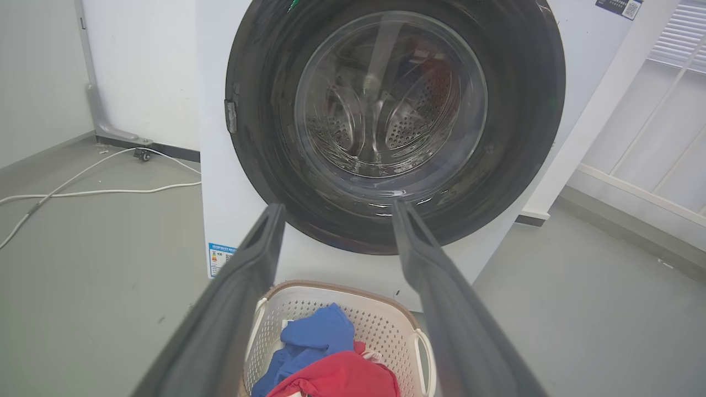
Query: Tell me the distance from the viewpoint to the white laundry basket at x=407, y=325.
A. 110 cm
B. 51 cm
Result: B. 51 cm
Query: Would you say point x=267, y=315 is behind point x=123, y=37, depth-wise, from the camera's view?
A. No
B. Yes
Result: A. No
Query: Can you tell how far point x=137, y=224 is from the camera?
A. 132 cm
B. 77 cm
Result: B. 77 cm
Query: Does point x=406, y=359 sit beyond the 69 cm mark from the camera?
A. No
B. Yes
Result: A. No
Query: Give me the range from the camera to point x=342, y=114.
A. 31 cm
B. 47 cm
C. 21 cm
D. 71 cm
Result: B. 47 cm
